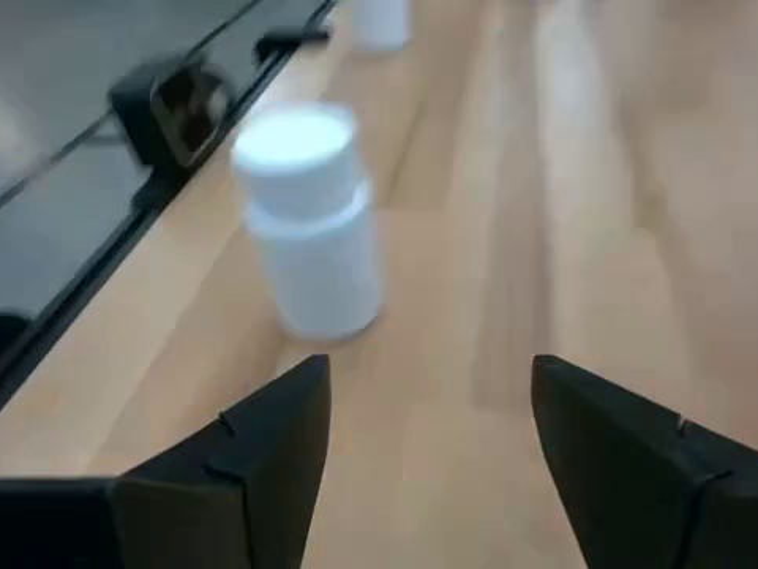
Lateral offset direction of the round white cap near x=299, y=168 relative to the TCP: left or right?
Answer: Left.
Do the fingers need to come up or go down in the wrist cam's view to aim at the round white cap near x=299, y=168?
Answer: Up.
How far does the hand have to reach forward to get level with the round white cap near x=299, y=168? Roughly is fine. Spell it out.
Answer: Two inches.
